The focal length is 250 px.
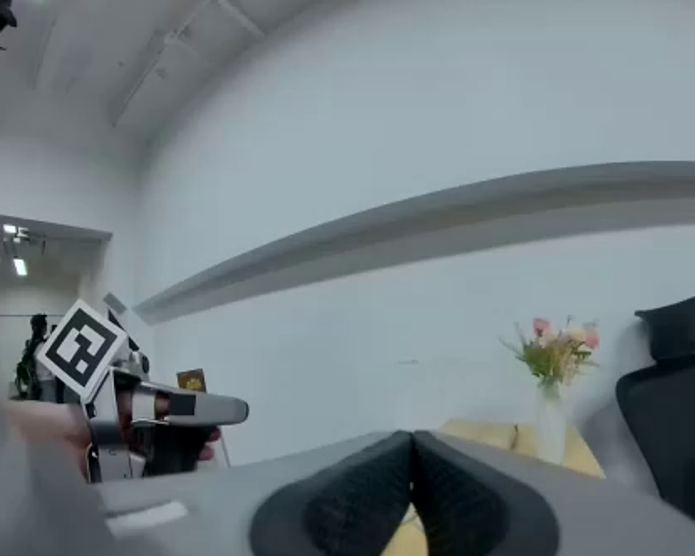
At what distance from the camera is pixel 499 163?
23.84 inches

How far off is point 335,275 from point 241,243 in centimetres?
44.5

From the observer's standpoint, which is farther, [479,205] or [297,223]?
[297,223]

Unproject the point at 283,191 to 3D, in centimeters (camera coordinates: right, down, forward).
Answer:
(-26.0, -34.3, 102.3)

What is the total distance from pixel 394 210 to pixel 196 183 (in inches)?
51.06

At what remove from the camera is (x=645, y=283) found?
44.6cm

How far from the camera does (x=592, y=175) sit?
0.506 meters

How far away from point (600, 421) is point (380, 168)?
1.114 meters

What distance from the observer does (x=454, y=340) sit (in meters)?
0.759

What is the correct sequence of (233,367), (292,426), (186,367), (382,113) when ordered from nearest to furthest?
(382,113) → (292,426) → (233,367) → (186,367)

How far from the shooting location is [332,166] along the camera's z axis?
35.83 inches

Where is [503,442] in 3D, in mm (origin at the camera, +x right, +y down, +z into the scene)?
(376, 420, 474)

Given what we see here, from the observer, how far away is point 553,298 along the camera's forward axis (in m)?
0.609

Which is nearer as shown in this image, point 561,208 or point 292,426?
point 561,208

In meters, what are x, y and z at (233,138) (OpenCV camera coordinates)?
(-0.646, -0.760, 1.325)

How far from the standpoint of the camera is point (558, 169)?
51.9 cm

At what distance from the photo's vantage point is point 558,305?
59.8cm

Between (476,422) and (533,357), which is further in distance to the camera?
(476,422)

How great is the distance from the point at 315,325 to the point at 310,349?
10.3cm

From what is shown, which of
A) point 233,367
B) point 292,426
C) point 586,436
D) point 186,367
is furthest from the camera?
point 186,367

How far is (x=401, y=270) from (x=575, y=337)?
60.5 centimetres

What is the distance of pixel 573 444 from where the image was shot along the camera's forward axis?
1.310 ft

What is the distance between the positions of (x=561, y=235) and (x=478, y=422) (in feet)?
2.205
